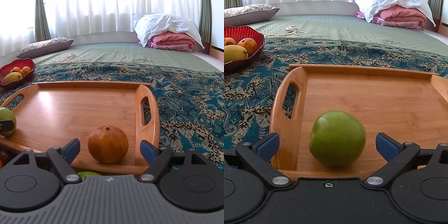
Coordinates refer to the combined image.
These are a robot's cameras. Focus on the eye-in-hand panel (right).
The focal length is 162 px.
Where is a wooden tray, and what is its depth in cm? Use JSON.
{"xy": [383, 97], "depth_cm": 28.5}
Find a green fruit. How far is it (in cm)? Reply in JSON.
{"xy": [337, 141], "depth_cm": 13.3}
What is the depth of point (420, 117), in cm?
24.0
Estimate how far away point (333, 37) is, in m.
0.667
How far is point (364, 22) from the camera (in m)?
1.198
